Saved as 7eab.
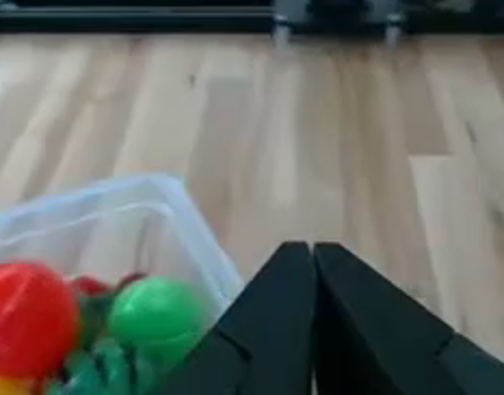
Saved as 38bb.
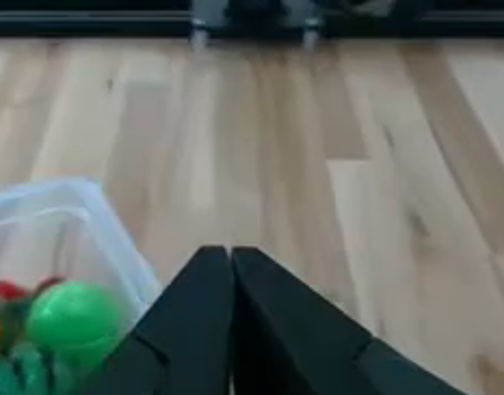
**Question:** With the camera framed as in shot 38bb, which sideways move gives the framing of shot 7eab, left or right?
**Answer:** left

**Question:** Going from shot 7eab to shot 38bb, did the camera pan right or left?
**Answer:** right

